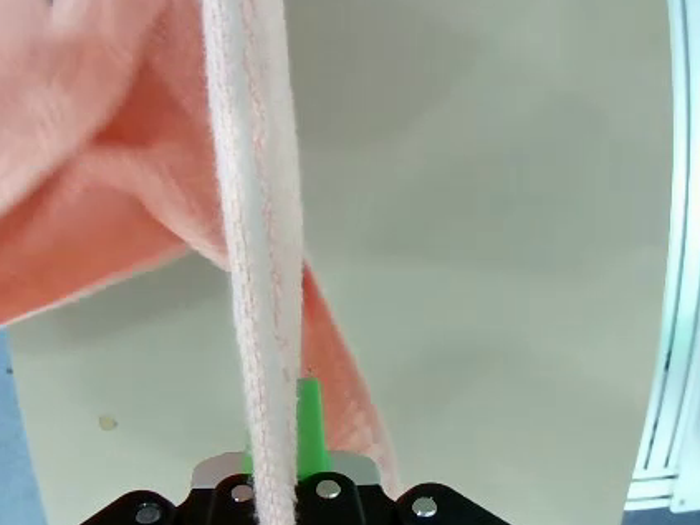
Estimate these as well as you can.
**Which is the more faraway one, the spot at pixel [318, 55] or the spot at pixel [121, 350]?**
the spot at pixel [121, 350]

**How far away from the viewer does the spot at pixel [434, 401] sit, in cm? A rough figure will do.**
49 centimeters

**Distance of the spot at pixel [192, 312] from the lens, in cm? A rough figure will do.**
49 centimeters

**How much is the distance from the spot at pixel [318, 55] to the spot at pixel [121, 350], in cm? A rough figure will do.**
31 centimeters

**Checking: how far is the spot at pixel [676, 101] from my camera right now, in cm? A rough figure will do.**
56 centimeters

